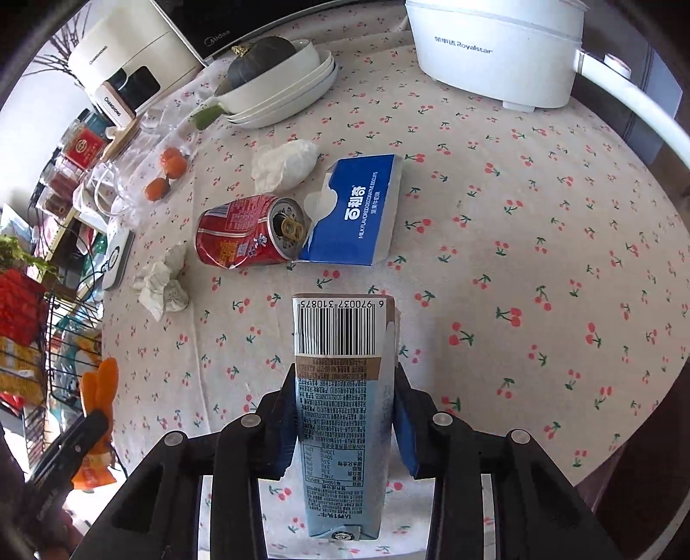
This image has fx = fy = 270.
Taking depth into account, what's the distance between the point at 526,360 and the red can seen at 245,237 (cm)? Roughly is fine.
The distance is about 21 centimetres.
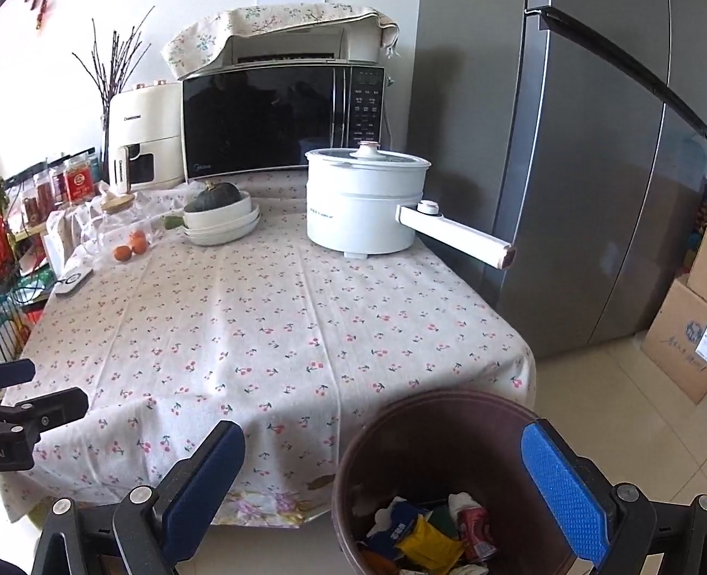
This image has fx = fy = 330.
Taking depth into account, what's the distance between the fridge seen at 572,164 and the red can seen at 476,525 (cm)? Roughly is fine.
The distance is about 63 centimetres.
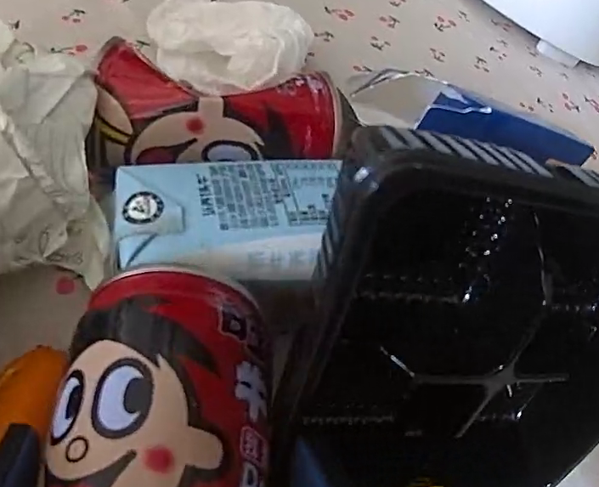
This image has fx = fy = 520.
Taking depth into account, what's the distance between the blue milk carton seen at 228,219 and the red cartoon drink can seen at 161,470 (cm)? Roughly is fine.
The distance is about 7 centimetres.
